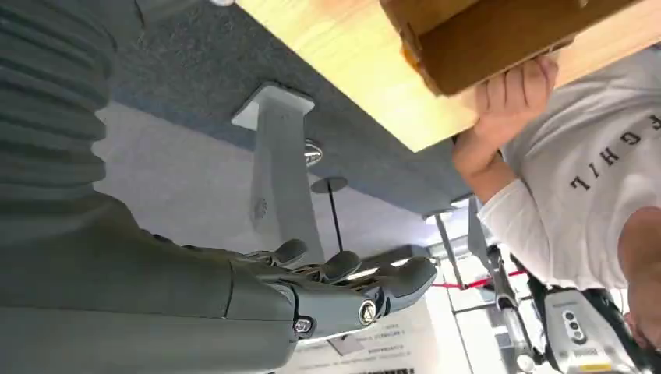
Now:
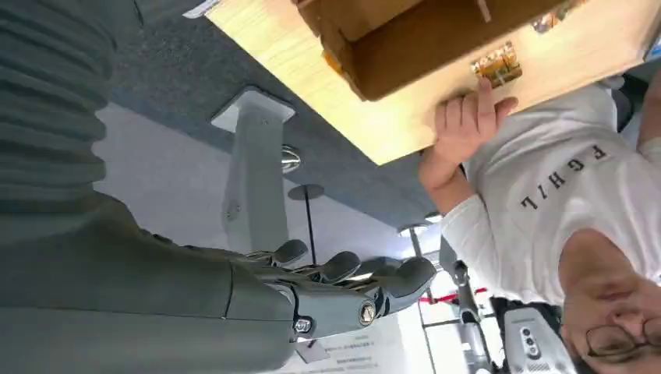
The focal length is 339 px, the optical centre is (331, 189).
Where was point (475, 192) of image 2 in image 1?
[516, 176]
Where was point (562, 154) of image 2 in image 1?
[614, 127]
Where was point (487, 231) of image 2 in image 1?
[533, 216]
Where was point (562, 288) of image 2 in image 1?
[623, 272]
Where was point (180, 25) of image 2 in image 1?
[195, 25]
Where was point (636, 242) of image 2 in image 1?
out of view
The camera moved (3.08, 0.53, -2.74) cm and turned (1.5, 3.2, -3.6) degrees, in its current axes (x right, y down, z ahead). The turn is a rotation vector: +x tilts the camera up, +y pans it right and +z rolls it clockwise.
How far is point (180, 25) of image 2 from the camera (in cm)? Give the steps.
Match in image 1: (195, 25)
Lens distortion: small
With the camera's turn undone = (195, 25) rotated by (-1.5, -3.2, 3.6) degrees = (185, 23)
Parallax in x = 185 - 180 = 5 px, too small to triangulate
Depth by eye ≈ 115.7 cm
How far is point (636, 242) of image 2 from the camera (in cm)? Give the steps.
Match in image 1: out of view, so can't triangulate
Depth by eye ≈ 64.3 cm
